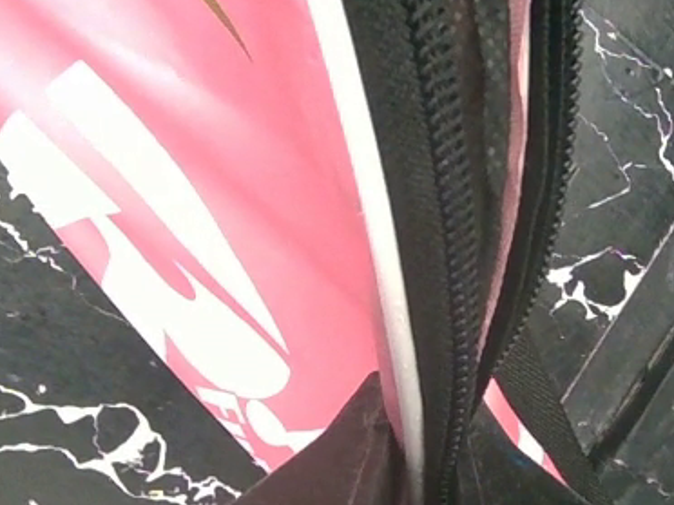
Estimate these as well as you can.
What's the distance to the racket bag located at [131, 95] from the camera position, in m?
Around 0.240 m
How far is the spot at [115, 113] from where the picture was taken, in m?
Around 0.241 m
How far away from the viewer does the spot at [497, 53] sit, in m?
Around 0.109 m
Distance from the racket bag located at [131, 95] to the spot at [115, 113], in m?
Around 0.007 m
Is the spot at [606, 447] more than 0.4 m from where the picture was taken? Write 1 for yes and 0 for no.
0
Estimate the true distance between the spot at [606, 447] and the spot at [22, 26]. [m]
Around 0.250 m
